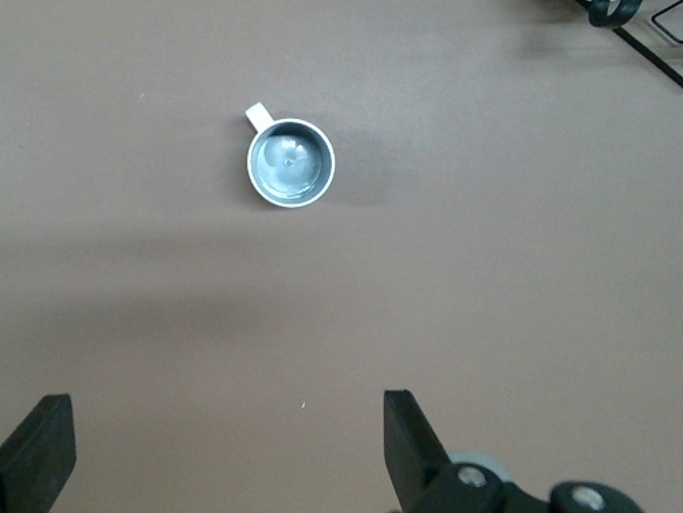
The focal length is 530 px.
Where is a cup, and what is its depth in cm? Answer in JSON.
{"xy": [291, 156], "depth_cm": 57.7}
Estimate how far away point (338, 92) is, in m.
0.581
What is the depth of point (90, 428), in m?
0.627
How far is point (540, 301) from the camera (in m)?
0.594
